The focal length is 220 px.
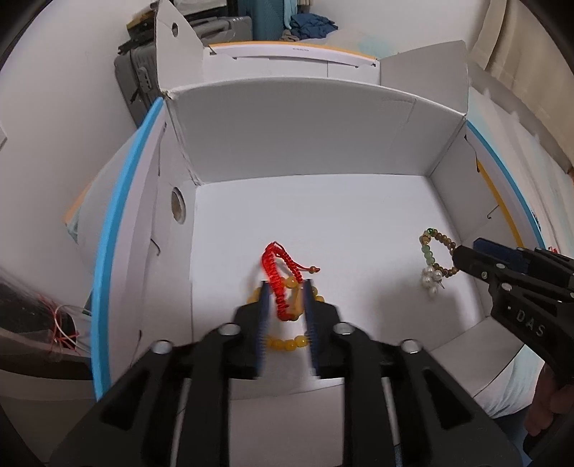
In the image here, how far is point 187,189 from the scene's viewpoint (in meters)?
0.205

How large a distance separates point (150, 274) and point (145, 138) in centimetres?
8.6

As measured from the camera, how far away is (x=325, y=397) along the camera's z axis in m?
0.145

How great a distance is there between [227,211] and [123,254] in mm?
142

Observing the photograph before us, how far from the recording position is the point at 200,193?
0.754 ft

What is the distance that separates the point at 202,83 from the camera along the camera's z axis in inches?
5.45

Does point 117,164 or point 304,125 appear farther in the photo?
point 117,164

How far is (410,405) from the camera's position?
44 mm

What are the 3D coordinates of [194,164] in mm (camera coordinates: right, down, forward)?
(-94, -74, 207)

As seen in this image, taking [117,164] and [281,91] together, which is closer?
[281,91]

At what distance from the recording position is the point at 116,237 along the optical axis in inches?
3.18

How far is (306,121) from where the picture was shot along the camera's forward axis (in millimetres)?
186

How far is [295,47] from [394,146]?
0.874ft

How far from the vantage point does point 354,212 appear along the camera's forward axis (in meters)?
0.230

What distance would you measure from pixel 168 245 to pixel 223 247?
0.062m

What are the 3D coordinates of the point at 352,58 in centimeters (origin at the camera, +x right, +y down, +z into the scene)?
(13.0, -34.5, 31.0)

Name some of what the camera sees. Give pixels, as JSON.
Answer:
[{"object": "red woven cord bracelet", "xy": [277, 279]}]
